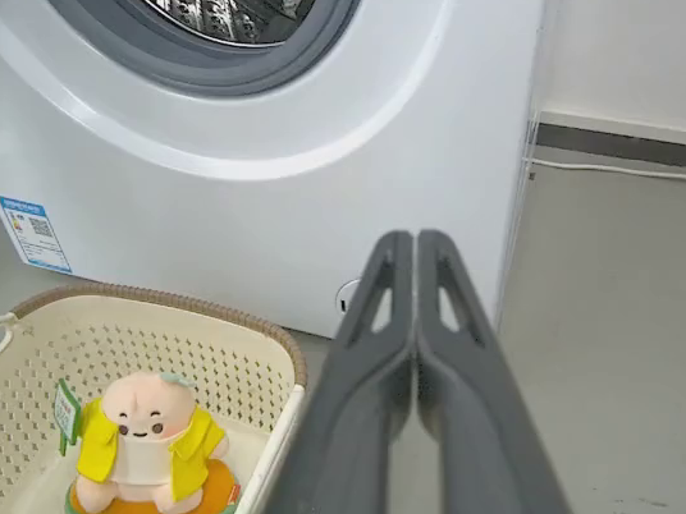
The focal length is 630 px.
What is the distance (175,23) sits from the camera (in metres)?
0.594

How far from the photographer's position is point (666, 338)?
2.446ft

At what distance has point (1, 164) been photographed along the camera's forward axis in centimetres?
72.9

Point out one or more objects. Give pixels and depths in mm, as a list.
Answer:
- white washing machine (248, 182): 609 mm

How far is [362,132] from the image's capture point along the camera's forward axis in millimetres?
533

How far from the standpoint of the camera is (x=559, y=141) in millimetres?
1039

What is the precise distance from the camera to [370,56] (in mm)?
496

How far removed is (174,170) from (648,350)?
57.5cm

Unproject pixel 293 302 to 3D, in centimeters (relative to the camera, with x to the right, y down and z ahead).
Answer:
(-5.3, 4.8, 70.4)

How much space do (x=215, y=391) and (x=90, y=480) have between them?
0.506 ft

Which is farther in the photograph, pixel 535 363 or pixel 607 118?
pixel 607 118

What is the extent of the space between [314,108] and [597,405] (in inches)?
17.48

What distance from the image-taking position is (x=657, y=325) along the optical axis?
2.500 ft

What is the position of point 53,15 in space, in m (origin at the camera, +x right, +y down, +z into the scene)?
(-0.268, -0.224, 0.589)

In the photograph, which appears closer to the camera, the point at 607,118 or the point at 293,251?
the point at 293,251

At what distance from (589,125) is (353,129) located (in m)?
0.622

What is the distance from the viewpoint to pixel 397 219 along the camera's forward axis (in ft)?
1.871
